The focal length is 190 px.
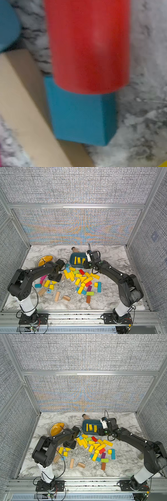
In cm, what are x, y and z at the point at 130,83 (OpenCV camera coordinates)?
(2.2, 0.0, 8.9)

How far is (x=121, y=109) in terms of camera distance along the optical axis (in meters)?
0.096

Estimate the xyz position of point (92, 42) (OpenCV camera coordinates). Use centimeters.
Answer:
(0.3, -1.2, 6.5)

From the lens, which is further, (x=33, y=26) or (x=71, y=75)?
(x=33, y=26)

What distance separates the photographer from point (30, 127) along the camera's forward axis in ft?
0.358

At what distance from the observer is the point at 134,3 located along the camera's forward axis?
7.7 cm

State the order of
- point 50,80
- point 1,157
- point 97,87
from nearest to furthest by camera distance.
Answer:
point 97,87, point 50,80, point 1,157

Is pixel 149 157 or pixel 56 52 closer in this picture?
pixel 56 52

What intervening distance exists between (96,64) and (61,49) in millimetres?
13

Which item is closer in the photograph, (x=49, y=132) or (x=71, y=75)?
(x=71, y=75)

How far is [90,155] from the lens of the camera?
116 mm

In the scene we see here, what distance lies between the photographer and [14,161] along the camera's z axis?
0.151 metres

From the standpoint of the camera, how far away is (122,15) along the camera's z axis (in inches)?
2.50

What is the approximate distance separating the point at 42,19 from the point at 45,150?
6.1 centimetres

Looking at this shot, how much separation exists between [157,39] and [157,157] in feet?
0.191

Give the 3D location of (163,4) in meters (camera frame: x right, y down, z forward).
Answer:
(0.031, -0.030, 0.071)

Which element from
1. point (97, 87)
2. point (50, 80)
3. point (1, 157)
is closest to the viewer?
point (97, 87)

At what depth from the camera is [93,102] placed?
84 mm

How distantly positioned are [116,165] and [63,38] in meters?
0.075

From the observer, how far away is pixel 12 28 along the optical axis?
4.06 inches

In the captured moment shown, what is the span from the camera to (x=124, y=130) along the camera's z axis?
99 millimetres

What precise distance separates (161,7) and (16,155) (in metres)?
0.128
